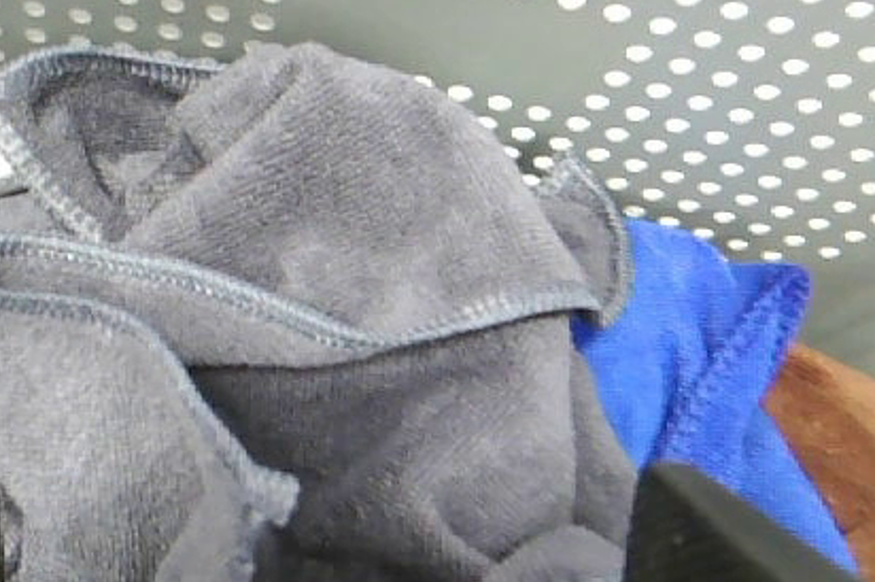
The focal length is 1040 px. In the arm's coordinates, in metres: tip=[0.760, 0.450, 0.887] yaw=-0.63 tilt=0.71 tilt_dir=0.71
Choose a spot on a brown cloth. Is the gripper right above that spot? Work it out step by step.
Brown cloth: pixel (856, 430)
Spot straight below the gripper: (294, 548)
Gap right in the image ≈ 0.164 m
Gap up in the image ≈ 0.039 m
Image right, in the arm's axes = (cos(yaw), sin(yaw)) = (cos(-0.63), sin(-0.63)) = (0.808, -0.589)
Image up, in the arm's axes = (-sin(yaw), cos(yaw)) = (0.589, 0.808)
Move = gap right · image right + gap up · image up = 0.164 · (0.808, -0.589) + 0.039 · (0.589, 0.808) = (0.155, -0.065) m
New position = tip + move = (0.760, 0.450) + (0.155, -0.065) = (0.915, 0.385) m
Length of the move = √(0.155² + (-0.065)²) = 0.168 m
Lined up (within 0.02 m)? 0.168 ≥ 0.02, so no
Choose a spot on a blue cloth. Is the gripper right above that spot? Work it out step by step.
Blue cloth: pixel (687, 362)
Spot straight below the gripper: (294, 548)
Gap right in the image ≈ 0.111 m
Gap up in the image ≈ 0.050 m
Image right, in the arm's axes = (cos(yaw), sin(yaw)) = (cos(-0.63), sin(-0.63)) = (0.808, -0.589)
Image up, in the arm's axes = (-sin(yaw), cos(yaw)) = (0.589, 0.808)
Move = gap right · image right + gap up · image up = 0.111 · (0.808, -0.589) + 0.050 · (0.589, 0.808) = (0.119, -0.025) m
New position = tip + move = (0.760, 0.450) + (0.119, -0.025) = (0.879, 0.425) m
Length of the move = √(0.119² + (-0.025)²) = 0.122 m
Lined up (within 0.02 m)? 0.122 ≥ 0.02, so no
